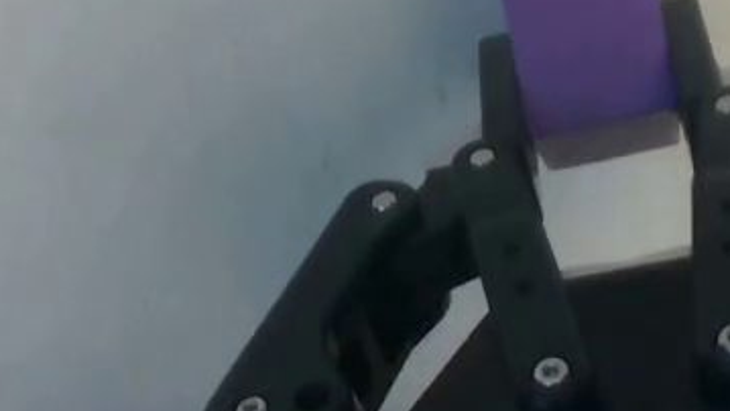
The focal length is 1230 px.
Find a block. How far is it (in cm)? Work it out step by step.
Pixel: (586, 9)
Endpoints: (513, 47), (661, 18)
Size in pixels = sqrt((661 - 513)^2 + (47 - 18)^2) = 151 px
Physical size: about 2.4 cm
Depth = focal length * physical size / size in pixels = 1230 * 2.4 / 151 = 19.5 cm
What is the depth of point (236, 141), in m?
0.32
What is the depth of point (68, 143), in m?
0.32
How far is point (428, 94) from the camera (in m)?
0.31
